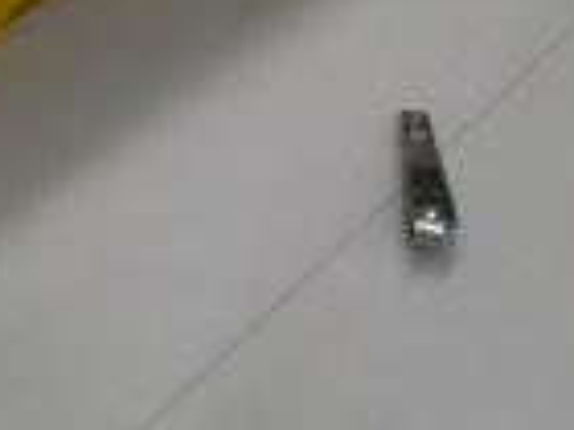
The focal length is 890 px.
Quick one: depth of the clipper @ [424, 178]? Give it in cm. Return JSON.
Answer: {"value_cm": 25}
I need to know if the point at [366, 337] is closer than 49 cm to the camera. Return JSON.
Answer: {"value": true}
the depth at the point at [387, 104]? Give it in cm. Return JSON.
Answer: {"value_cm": 28}
Which is closest to the camera between the point at [448, 190] and the point at [485, 112]? Return JSON.
Answer: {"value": "point at [448, 190]"}
How far is the point at [190, 47] away from the clipper @ [424, 178]? Give it in cm. Return JSON.
Answer: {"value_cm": 10}
What's the range from the camera to the point at [104, 79]? Give it in cm. Return JSON.
Answer: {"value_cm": 28}
Judging by depth only, is the point at [67, 153] nearer to the viewer than the point at [190, 47]? Return JSON.
Answer: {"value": true}
